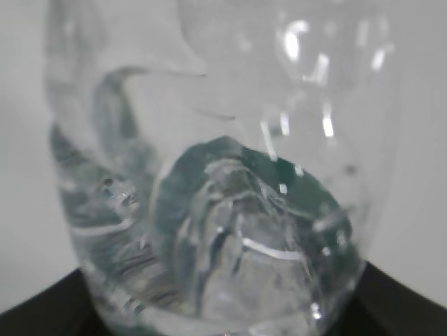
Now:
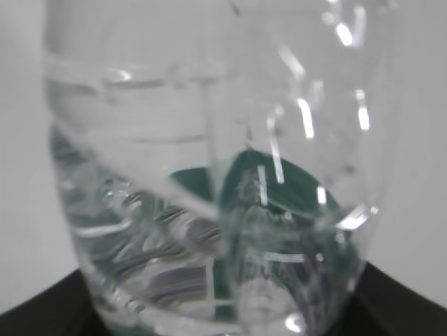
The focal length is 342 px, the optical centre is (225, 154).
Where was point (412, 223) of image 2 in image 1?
out of view
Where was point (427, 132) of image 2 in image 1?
out of view
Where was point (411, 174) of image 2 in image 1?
out of view
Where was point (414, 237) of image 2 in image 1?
out of view
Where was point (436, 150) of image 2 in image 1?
out of view
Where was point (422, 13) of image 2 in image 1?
out of view
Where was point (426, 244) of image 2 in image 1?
out of view
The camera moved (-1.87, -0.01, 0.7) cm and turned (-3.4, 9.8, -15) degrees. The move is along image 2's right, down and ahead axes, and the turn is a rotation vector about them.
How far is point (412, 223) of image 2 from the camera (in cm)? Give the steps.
Match in image 1: out of view, so can't triangulate
Depth ~ 28.3 cm
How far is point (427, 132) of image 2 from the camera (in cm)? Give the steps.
Match in image 1: out of view, so can't triangulate
Depth ~ 28.7 cm
